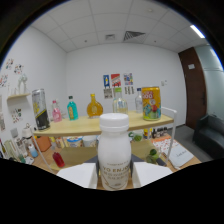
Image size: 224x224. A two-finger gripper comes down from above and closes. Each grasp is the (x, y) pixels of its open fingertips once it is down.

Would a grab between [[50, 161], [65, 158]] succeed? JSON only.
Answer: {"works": true}

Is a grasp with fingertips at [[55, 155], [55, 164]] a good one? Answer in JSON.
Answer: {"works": true}

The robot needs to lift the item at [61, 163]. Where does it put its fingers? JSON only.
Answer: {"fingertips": [[53, 162], [63, 156]]}

